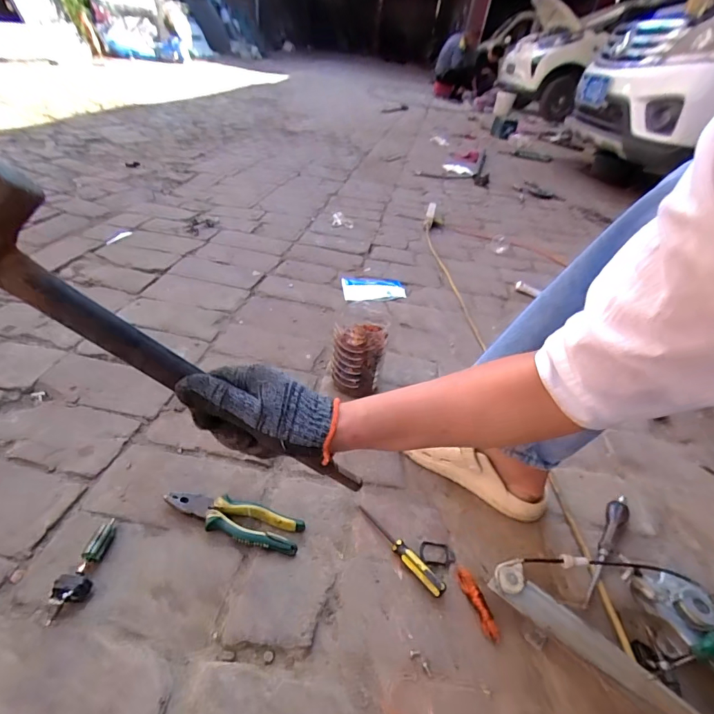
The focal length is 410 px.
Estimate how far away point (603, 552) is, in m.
0.59
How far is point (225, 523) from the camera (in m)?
0.55
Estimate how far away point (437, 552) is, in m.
0.57
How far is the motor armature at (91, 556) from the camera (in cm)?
49.0
